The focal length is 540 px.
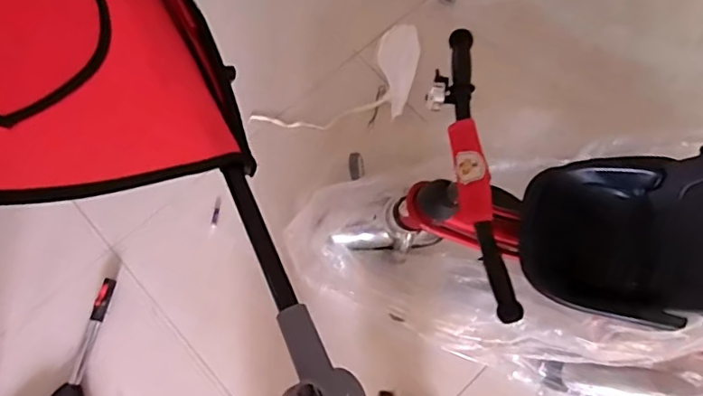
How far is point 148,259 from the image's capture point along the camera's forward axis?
51.34 inches

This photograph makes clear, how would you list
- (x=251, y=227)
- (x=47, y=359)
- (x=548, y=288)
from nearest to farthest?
1. (x=251, y=227)
2. (x=548, y=288)
3. (x=47, y=359)

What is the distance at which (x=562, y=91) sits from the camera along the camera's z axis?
1.441 meters

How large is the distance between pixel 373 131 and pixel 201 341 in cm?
67.3

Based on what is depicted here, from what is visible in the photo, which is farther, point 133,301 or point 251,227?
point 133,301

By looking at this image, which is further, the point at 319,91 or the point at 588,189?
the point at 319,91

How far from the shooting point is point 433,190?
0.883m

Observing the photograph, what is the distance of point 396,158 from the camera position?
134.6 centimetres

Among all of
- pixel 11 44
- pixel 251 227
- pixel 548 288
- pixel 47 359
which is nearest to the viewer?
pixel 251 227

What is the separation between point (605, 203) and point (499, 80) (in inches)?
23.79

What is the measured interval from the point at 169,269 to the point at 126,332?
17.0cm

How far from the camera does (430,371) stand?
4.345ft

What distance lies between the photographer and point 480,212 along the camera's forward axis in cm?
68.6

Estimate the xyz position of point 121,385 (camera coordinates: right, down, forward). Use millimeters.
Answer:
(-523, 426, 1231)

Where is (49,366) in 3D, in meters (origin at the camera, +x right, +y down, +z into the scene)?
(-0.695, 0.387, 1.244)

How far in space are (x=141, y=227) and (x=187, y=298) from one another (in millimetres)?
207

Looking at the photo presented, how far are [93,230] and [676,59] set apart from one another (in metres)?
1.481

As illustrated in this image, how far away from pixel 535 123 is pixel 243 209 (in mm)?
1158

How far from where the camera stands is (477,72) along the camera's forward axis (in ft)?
4.766

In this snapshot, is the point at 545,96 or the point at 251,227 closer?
the point at 251,227

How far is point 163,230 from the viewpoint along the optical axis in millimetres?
1320

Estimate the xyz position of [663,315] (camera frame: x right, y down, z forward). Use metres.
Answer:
(0.501, 0.188, 0.868)

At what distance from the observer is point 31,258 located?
4.192 ft
